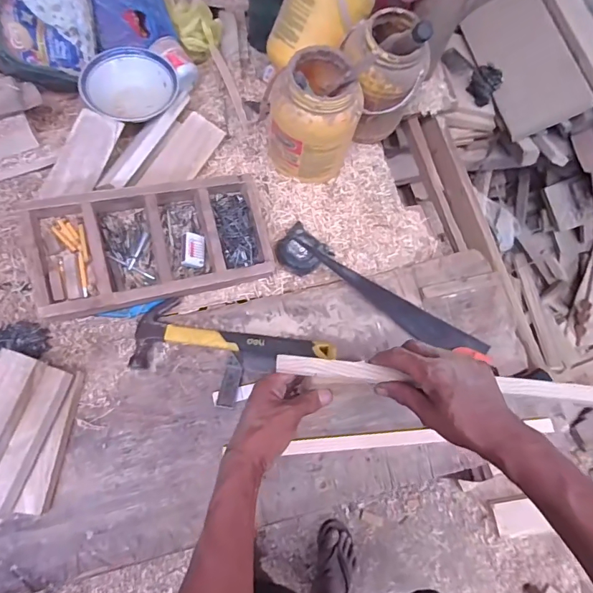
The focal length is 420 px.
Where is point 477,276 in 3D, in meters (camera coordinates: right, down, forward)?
(0.334, -0.037, 0.786)

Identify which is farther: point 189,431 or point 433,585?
point 433,585

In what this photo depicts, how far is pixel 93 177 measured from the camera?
2.366 feet

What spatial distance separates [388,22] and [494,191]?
2.582 ft

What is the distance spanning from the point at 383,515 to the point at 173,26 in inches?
56.02

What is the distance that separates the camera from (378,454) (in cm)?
67.9

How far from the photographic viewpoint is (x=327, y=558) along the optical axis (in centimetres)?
122.7

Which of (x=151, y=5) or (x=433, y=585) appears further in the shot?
(x=433, y=585)

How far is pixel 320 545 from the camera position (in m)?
1.275

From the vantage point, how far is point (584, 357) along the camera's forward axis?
1.439 m

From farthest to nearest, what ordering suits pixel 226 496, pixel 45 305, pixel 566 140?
pixel 566 140 > pixel 45 305 > pixel 226 496

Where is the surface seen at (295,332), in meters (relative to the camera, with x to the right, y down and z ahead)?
(-0.003, 0.063, 0.731)

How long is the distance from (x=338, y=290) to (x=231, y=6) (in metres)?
0.800

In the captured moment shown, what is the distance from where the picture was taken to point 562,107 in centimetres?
114.6

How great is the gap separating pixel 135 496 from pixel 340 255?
53.7cm

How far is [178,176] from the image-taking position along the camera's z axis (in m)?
0.773

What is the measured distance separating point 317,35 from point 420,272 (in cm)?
48.9

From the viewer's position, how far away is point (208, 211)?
70.2 centimetres

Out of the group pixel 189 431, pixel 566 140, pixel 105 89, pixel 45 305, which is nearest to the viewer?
pixel 45 305

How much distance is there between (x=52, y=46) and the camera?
723 millimetres

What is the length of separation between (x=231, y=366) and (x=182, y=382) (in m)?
0.084

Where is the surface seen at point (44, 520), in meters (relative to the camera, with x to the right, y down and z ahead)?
(-0.360, 0.320, 0.581)

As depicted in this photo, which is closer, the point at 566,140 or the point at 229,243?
the point at 229,243
